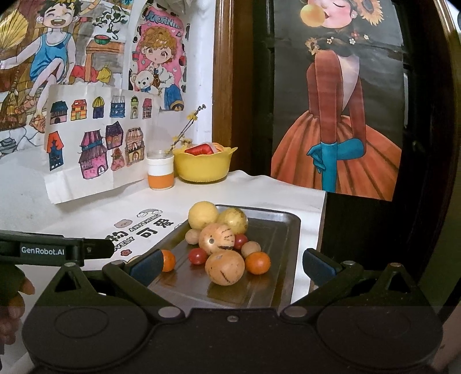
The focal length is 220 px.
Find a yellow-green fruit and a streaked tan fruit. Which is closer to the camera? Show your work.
Yellow-green fruit: at (234, 219), depth ≈ 32.9 cm
Streaked tan fruit: at (217, 238), depth ≈ 29.1 cm
Compare the depths: 29.1 < 32.9
Answer: streaked tan fruit
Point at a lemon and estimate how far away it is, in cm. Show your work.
Position in the image: (203, 215)
Endpoints: (188, 222), (216, 206)
Span in the image = √((216 − 188)² + (222 − 206)²) = 32 px
Physical span ≈ 5.4 cm
Depth = focal length × physical span / span in the image = 220 × 5.4 / 32 = 37.1 cm
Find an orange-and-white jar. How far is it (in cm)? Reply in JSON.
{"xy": [160, 170], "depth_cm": 57.0}
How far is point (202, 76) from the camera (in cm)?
72.0
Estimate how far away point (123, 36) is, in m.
0.389
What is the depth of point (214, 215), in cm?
35.8
